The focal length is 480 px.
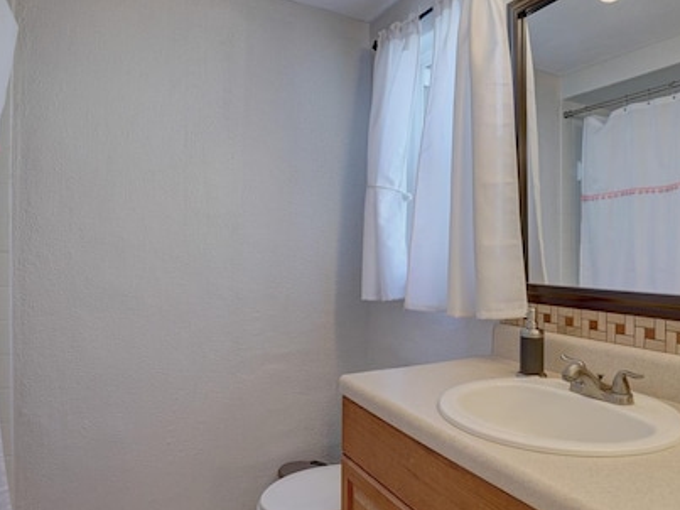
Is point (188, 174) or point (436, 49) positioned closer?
point (436, 49)

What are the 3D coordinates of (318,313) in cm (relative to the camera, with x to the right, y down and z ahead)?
(-9, 26, 221)

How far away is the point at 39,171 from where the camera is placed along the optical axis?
1.79 metres

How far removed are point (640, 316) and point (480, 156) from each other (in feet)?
1.98

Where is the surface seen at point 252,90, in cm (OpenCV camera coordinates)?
(-35, -69, 206)

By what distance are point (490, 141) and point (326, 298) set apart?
1122mm

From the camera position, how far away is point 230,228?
6.69 ft

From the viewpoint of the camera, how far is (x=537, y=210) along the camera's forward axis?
1.43m

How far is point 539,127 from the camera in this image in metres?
1.42

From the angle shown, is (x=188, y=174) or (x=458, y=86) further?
(x=188, y=174)

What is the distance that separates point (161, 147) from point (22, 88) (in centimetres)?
45

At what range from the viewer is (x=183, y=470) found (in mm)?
1985

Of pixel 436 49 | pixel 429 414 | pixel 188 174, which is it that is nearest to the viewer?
pixel 429 414

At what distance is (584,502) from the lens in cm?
62

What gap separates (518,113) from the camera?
4.76ft

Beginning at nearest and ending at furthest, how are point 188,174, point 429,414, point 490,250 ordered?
point 429,414 → point 490,250 → point 188,174

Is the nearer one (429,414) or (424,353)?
(429,414)

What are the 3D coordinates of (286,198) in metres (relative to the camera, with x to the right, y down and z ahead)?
(-0.22, -0.25, 2.13)

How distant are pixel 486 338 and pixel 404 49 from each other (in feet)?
3.79

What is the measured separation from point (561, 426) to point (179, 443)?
1.48 meters

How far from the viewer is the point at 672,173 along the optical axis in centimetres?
108

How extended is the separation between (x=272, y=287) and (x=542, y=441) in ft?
4.84

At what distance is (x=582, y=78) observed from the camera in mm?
1298
